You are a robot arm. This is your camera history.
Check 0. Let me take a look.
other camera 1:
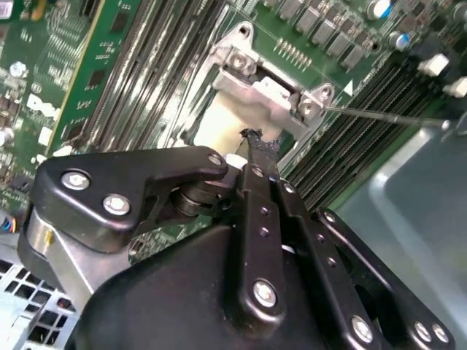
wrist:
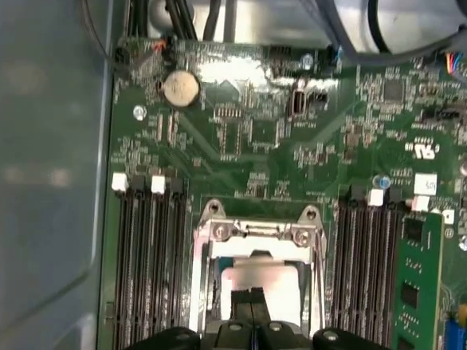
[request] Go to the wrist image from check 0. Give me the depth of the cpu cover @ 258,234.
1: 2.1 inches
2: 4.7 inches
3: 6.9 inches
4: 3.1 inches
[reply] 3
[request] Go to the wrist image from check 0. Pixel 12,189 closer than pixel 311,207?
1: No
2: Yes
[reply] 2
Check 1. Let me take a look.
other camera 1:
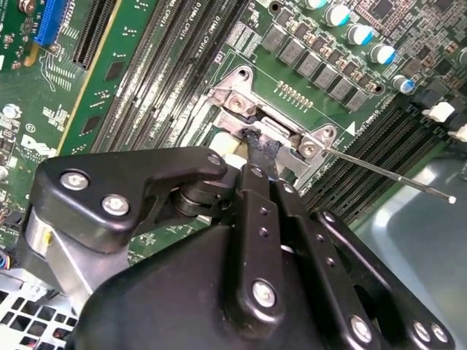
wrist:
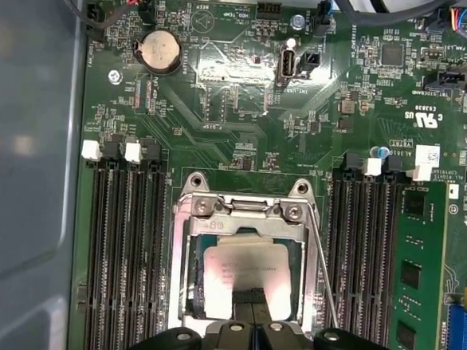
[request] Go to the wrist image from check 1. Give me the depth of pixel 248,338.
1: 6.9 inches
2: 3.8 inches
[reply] 2
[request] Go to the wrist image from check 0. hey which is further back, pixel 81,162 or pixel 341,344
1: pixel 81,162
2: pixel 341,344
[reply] 1
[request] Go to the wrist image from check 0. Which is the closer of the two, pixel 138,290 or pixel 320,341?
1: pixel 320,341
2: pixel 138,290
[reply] 1
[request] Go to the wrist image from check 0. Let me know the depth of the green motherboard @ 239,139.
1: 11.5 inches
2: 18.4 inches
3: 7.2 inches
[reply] 3
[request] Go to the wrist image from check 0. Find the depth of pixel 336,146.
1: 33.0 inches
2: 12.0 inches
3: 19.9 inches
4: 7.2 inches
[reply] 4
